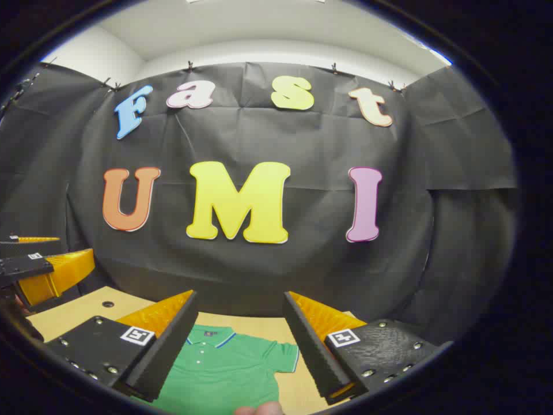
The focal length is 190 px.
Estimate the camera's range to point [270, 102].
It's 692 mm away.
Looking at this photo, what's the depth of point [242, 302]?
It's roughly 590 mm from the lens.
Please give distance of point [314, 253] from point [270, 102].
I get 722 mm.
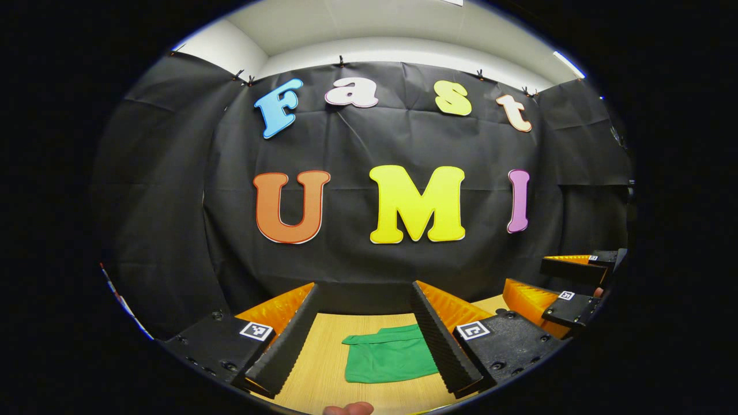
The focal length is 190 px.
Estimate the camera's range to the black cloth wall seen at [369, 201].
It's 600 mm away.
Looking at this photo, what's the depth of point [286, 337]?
It's roughly 61 mm from the lens.
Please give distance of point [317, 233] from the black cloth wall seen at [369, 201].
I get 212 mm.
